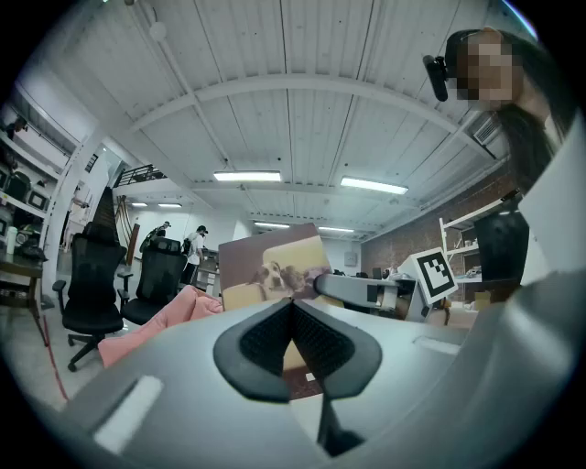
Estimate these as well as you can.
<question>Given the spot at pixel <206, 289> and the spot at pixel <276, 111>, return the one closer to the camera. Tell me briefly.</question>
<answer>The spot at pixel <276, 111> is closer.</answer>
<question>Which is closer to the camera if you compare the spot at pixel <217, 278> and the spot at pixel <320, 265>? Tell me briefly.</question>
<answer>Closer: the spot at pixel <320, 265></answer>
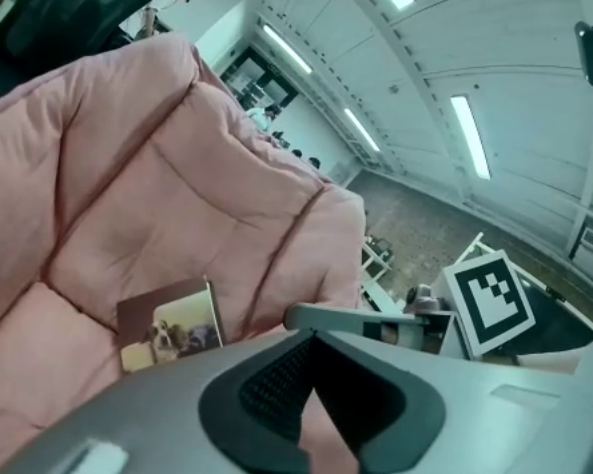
<question>Given the spot at pixel <180, 211> and the spot at pixel <397, 118>, return the one closer to the camera. Tell me briefly.</question>
<answer>The spot at pixel <180, 211> is closer.</answer>
<question>Which is closer to the camera if you compare the spot at pixel <371, 106> and the spot at pixel <136, 318>? Tell me briefly.</question>
<answer>Closer: the spot at pixel <136, 318></answer>
